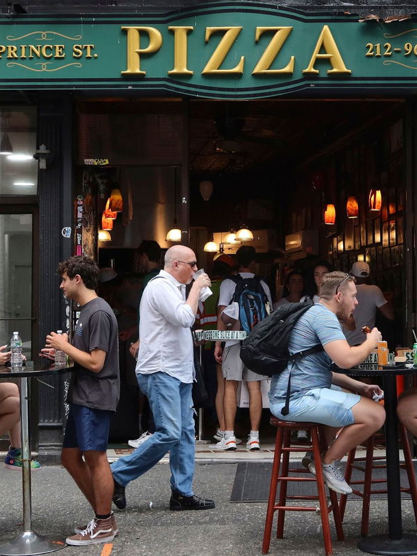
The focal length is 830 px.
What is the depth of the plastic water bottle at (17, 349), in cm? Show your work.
Edges: (16, 331), (17, 371)
Physical span: about 25.7 cm
Apparent span = sqrt((17 - 16)^2 + (371 - 331)^2) = 40 px
Distance = focal length * physical span / apparent span = 830 * 25.7 / 40 = 533.3 cm
